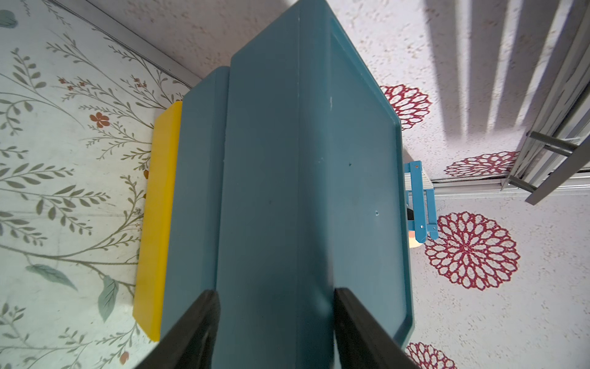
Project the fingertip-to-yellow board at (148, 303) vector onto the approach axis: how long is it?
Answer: 53 mm
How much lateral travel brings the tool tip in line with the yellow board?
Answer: Left: 114 mm
